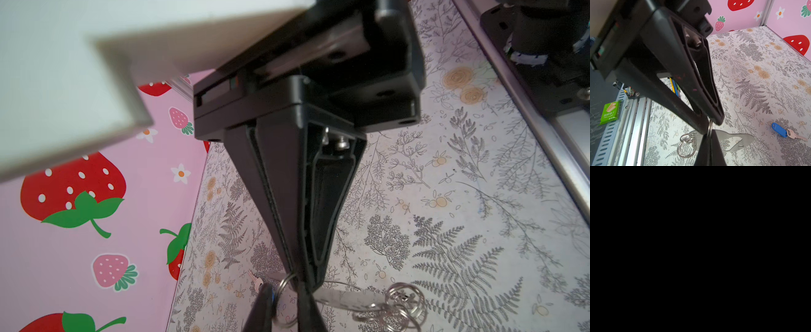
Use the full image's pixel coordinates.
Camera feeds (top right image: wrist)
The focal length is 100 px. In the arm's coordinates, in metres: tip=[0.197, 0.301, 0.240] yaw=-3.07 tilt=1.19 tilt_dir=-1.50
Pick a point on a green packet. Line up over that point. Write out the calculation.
Green packet: pixel (609, 111)
Where the gripper would land: (709, 159)
Error right in the picture ≈ -0.340 m
Error up in the picture ≈ 0.124 m
Picture right, in the arm's axes = (cos(yaw), sin(yaw)) = (cos(-3.07), sin(-3.07)) = (-0.997, -0.072)
Picture up, in the arm's axes = (-sin(yaw), cos(yaw)) = (0.072, -0.997)
Move = error right × picture right + error up × picture up = -0.340 × (-0.997, -0.072) + 0.124 × (0.072, -0.997) = (0.348, -0.099) m
Target = tip + move = (0.197, 0.301) + (0.348, -0.099) = (0.545, 0.202) m
Length of the move = √(0.348² + (-0.099)²) = 0.362 m
Lined up before moving (within 0.02 m)? 0.362 ≥ 0.02, so no
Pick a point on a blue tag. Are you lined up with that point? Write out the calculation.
Blue tag: pixel (779, 130)
Where the gripper would land: (709, 159)
Error right in the picture ≈ 0.205 m
Error up in the picture ≈ 0.061 m
Picture right, in the arm's axes = (cos(yaw), sin(yaw)) = (cos(-3.07), sin(-3.07)) = (-0.997, -0.072)
Picture up, in the arm's axes = (-sin(yaw), cos(yaw)) = (0.072, -0.997)
Move = error right × picture right + error up × picture up = 0.205 × (-0.997, -0.072) + 0.061 × (0.072, -0.997) = (-0.200, -0.076) m
Target = tip + move = (0.197, 0.301) + (-0.200, -0.076) = (-0.003, 0.225) m
Length of the move = √((-0.200)² + (-0.076)²) = 0.214 m
Lined up (within 0.02 m)? 0.214 ≥ 0.02, so no
